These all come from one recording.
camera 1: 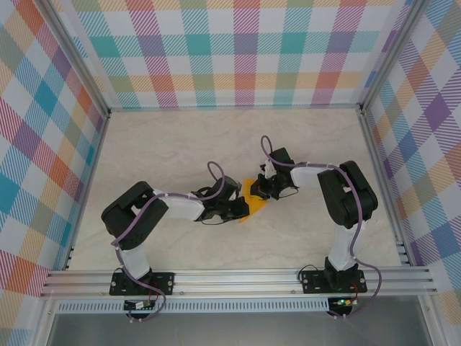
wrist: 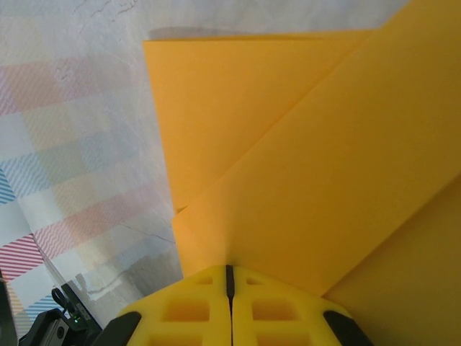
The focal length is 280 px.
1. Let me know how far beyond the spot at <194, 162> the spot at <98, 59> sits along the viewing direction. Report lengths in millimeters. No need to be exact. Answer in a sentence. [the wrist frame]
From the camera, the spot at <98, 59> is more distant than the spot at <194, 162> by 20 millimeters.
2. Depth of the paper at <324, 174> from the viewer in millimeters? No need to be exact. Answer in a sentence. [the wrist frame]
The distance from the camera to the paper at <324, 174> is 54 millimeters.
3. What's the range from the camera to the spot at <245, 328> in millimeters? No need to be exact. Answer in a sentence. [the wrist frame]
The spot at <245, 328> appears at a camera distance of 56 millimeters.
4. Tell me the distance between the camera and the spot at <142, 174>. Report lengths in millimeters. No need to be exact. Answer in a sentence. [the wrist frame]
The range from the camera to the spot at <142, 174> is 114 millimeters.
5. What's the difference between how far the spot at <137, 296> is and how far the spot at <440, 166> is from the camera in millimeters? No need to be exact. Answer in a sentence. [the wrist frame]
The depth of the spot at <137, 296> exceeds that of the spot at <440, 166> by 152 millimeters.
